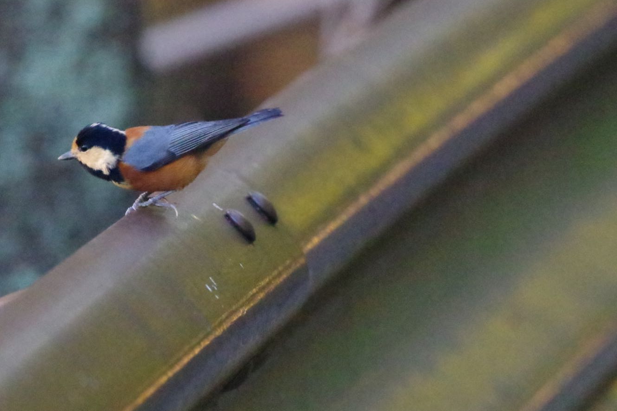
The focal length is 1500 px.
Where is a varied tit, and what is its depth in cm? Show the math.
Position in the image: (155, 153)
Edge pixels: (58, 159), (281, 115)
Span in the image = sqrt((281 - 58)^2 + (159 - 115)^2) = 227 px
Real span ≈ 12.8 cm
Depth = focal length * real span / span in the image = 1500 * 12.8 / 227 = 84.6 cm
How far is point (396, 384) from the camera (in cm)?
78.2
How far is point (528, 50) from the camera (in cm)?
91.0
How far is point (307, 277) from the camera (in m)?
0.763
